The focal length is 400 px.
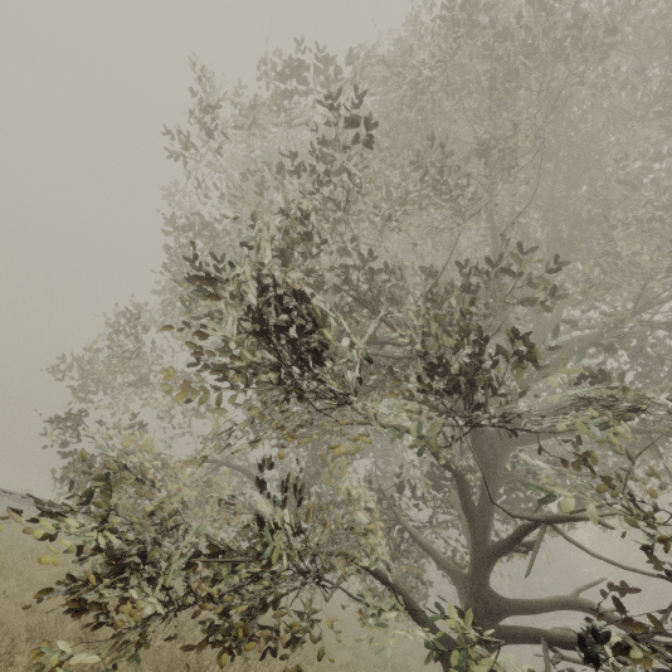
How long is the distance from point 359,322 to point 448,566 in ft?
14.5

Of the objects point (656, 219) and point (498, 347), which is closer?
point (498, 347)

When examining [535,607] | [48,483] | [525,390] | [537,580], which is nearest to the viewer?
[525,390]

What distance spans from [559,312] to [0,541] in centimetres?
1604

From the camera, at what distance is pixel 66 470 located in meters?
8.85

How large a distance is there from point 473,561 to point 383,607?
174cm

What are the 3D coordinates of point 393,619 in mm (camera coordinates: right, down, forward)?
(3863, 19165, 26426)

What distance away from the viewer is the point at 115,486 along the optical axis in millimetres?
4627

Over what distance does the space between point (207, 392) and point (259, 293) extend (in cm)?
160

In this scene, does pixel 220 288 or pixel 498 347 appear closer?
pixel 498 347

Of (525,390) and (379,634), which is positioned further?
(379,634)

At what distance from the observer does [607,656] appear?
407 cm

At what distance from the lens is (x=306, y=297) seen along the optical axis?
388cm

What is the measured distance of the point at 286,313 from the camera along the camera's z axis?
131 inches

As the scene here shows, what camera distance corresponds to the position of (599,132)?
7940 millimetres

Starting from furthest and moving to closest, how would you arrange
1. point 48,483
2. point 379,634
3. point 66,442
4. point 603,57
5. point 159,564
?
1. point 48,483
2. point 379,634
3. point 66,442
4. point 603,57
5. point 159,564

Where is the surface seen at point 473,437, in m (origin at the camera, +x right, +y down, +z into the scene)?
(2.27, 1.68, 6.56)

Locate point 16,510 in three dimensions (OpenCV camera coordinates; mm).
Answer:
(-2990, 1642, 3728)

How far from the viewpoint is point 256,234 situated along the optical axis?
3.74 metres

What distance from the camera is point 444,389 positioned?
4.17 meters

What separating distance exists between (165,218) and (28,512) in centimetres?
1428

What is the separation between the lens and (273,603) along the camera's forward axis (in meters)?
5.31
